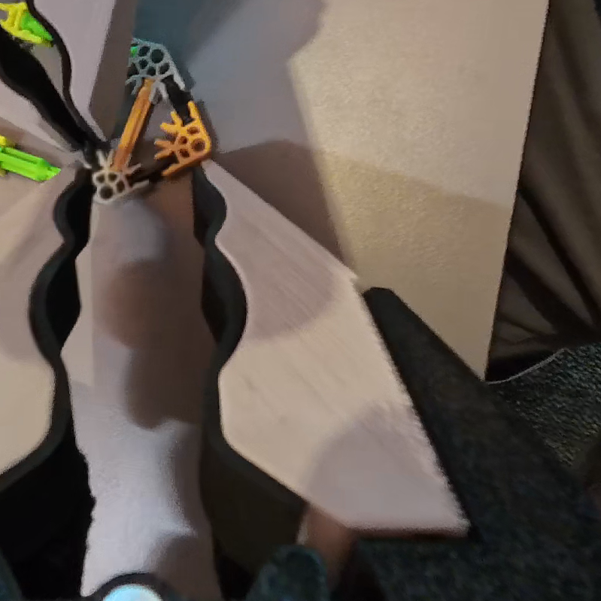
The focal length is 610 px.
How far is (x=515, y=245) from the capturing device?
0.272m

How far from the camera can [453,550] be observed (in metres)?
0.070

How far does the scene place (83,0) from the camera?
0.104 meters

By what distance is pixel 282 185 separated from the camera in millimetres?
148

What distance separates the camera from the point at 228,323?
0.105 meters

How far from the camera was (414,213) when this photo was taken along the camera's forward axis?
14.5 centimetres

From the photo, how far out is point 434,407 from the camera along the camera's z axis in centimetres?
8.4

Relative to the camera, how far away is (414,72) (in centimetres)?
14.5

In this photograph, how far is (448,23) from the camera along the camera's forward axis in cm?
14.5
